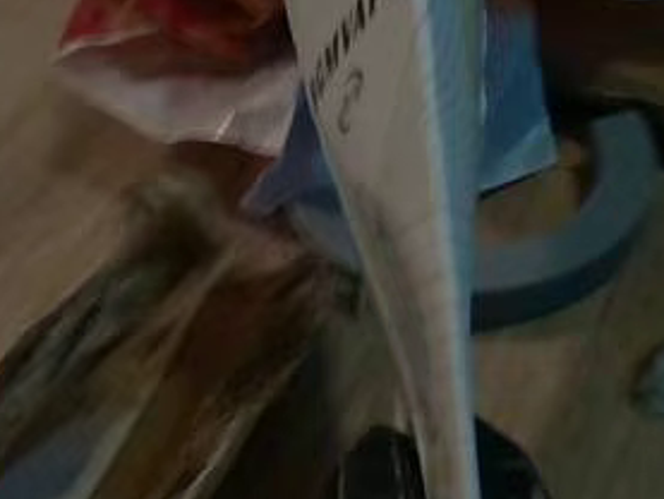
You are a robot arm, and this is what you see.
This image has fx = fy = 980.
[INFO] the surface at (197, 380) depth value: 13.8 cm
[INFO] depth reading for the surface at (389, 466): 8.6 cm
[INFO] more distant of the surface at (660, 497) / the surface at (629, 109): the surface at (629, 109)
[INFO] estimated 3D distance, the surface at (389, 466) to the surface at (629, 109): 12.1 cm
[INFO] camera proximity the surface at (341, 495) vs the surface at (598, 166): the surface at (341, 495)
[INFO] distance camera to the surface at (358, 205): 10.2 cm
